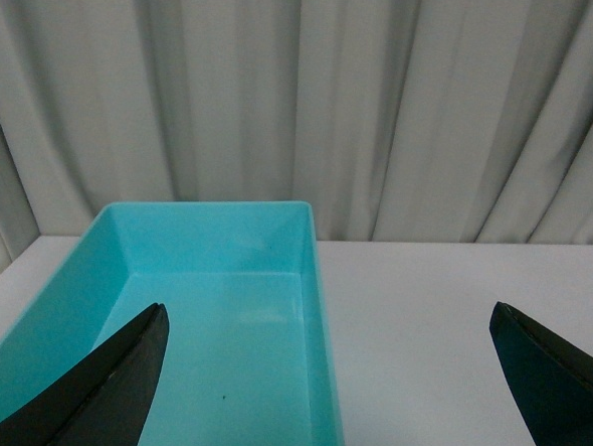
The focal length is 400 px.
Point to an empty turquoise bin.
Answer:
[313, 278]

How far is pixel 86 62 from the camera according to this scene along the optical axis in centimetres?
45.6

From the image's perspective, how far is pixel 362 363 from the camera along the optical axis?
1.353 ft

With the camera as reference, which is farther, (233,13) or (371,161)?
(371,161)

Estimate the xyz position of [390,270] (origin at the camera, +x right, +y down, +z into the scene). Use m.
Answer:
(0.126, 0.063, 0.541)

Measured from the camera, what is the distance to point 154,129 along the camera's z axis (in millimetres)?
490

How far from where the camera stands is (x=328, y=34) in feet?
1.414

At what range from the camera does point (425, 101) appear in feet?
1.543

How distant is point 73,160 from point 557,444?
0.581 m

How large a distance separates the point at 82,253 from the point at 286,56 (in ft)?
1.019

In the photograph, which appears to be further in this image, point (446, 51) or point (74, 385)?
point (446, 51)

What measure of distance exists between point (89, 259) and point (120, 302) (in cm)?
7.6

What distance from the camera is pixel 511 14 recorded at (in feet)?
1.381

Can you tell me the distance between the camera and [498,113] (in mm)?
481

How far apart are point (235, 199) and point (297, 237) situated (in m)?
0.114

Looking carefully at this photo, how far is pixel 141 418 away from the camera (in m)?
0.086

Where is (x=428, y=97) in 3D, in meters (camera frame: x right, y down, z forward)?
(0.153, -0.146, 0.467)

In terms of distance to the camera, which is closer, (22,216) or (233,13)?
(233,13)
